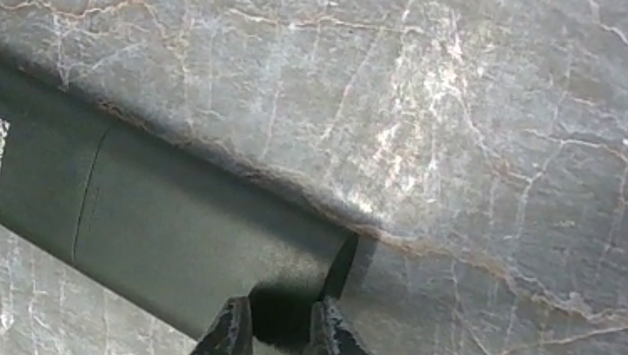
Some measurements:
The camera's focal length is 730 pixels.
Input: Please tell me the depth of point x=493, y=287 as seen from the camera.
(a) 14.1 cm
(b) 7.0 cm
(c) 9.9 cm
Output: (a) 14.1 cm
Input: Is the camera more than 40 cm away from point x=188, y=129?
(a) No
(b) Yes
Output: (a) No
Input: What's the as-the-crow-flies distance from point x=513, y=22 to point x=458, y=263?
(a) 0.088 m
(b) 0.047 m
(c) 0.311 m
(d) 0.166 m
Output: (b) 0.047 m
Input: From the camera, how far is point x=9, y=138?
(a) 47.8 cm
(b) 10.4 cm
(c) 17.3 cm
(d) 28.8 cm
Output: (c) 17.3 cm
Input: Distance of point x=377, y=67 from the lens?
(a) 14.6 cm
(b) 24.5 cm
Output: (a) 14.6 cm
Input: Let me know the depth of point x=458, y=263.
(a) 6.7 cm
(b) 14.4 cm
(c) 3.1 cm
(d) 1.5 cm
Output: (b) 14.4 cm
